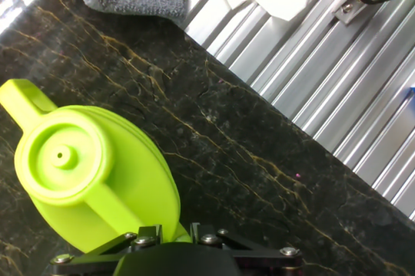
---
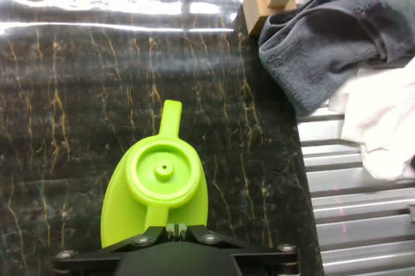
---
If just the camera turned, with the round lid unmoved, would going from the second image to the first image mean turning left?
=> No.
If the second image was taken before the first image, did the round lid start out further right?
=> Yes.
